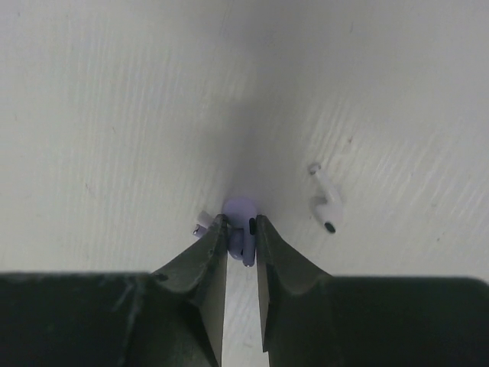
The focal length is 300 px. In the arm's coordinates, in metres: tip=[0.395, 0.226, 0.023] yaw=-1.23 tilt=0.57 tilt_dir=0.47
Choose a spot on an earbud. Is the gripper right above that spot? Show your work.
Earbud: at (328, 212)
Going straight down, the gripper lands at: (242, 220)
Offset right in the picture ≈ 0.042 m
Offset up in the picture ≈ 0.007 m
Picture right, in the arm's axes = (cos(yaw), sin(yaw)) = (cos(-1.23), sin(-1.23)) = (0.334, -0.942)
Picture up, in the arm's axes = (-sin(yaw), cos(yaw)) = (0.942, 0.334)
Move = offset right · picture right + offset up · picture up = 0.042 · (0.334, -0.942) + 0.007 · (0.942, 0.334) = (0.021, -0.037) m
Goal = tip + move = (0.395, 0.226) + (0.021, -0.037) = (0.416, 0.189) m
Length of the move = √(0.021² + (-0.037)²) = 0.043 m
Lined up (within 0.02 m)? 0.043 ≥ 0.02, so no
